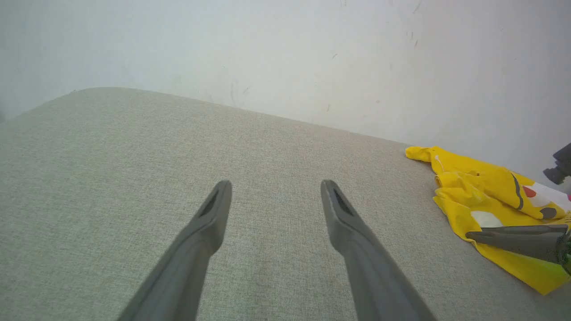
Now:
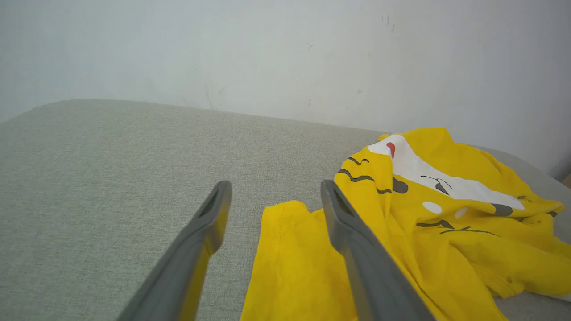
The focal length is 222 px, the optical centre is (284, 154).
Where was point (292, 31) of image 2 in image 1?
[319, 39]
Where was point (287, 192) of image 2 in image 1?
[312, 189]
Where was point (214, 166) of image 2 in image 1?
[246, 160]
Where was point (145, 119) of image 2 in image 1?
[179, 112]
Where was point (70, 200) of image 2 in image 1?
[120, 179]
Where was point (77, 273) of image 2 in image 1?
[131, 242]
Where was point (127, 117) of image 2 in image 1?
[163, 109]
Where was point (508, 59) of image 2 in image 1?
[527, 82]
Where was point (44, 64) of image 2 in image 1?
[81, 51]
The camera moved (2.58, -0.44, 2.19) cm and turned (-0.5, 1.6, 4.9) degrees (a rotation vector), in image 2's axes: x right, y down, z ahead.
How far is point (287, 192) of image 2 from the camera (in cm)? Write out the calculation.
Same point in image 1: (312, 189)
Lens distortion: small
Corrected for the turn = (312, 189) rotated by (0.5, -1.6, -4.9) degrees = (308, 185)
Parallax in x = 308 − 287 = 21 px
Pixels from centre = 308 − 284 = 24 px
Depth = (focal length × move right − pixels from centre × move ahead) / parallax = (222 × 2.58 − 24 × 2.19) / 21 = (572.76 − 52.56) / 21 = 520.2 / 21 = 24.8 cm
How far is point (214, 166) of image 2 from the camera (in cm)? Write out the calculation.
Same point in image 1: (246, 160)
Lens distortion: small
Corrected for the turn = (246, 160) rotated by (0.5, -1.6, -4.9) degrees = (240, 162)
Parallax in x = 240 − 214 = 26 px
Pixels from centre = 240 − 284 = -44 px
Depth = (focal length × move right − pixels from centre × move ahead) / parallax = (222 × 2.58 − (-44) × 2.19) / 26 = (572.76 − (-96.36)) / 26 = 669.12 / 26 = 25.7 cm
